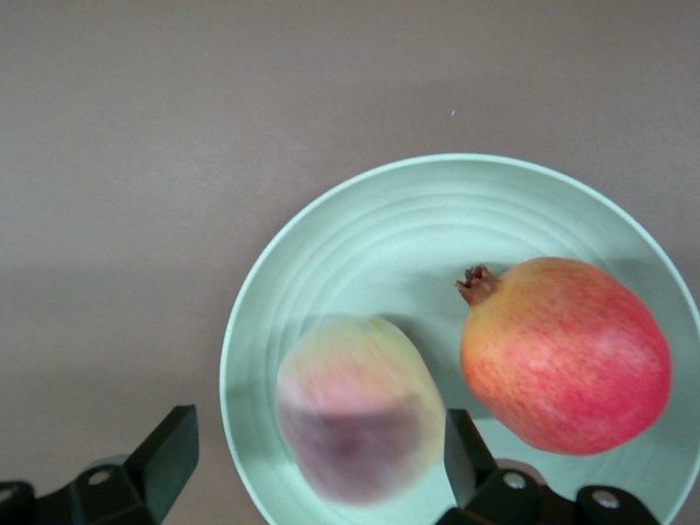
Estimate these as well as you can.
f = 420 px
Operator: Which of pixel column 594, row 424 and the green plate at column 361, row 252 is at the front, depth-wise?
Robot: pixel column 594, row 424
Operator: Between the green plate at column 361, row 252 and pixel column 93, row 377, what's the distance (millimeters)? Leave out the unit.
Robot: 177
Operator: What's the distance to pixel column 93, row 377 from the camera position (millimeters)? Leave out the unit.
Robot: 248
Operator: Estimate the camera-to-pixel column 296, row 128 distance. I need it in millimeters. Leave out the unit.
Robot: 223
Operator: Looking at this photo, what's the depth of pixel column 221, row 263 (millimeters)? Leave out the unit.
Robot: 234
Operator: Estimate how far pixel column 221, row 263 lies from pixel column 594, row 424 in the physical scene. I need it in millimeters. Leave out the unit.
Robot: 189
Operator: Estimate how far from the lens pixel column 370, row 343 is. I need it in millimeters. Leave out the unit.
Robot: 172
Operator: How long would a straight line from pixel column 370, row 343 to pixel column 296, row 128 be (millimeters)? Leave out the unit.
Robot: 122
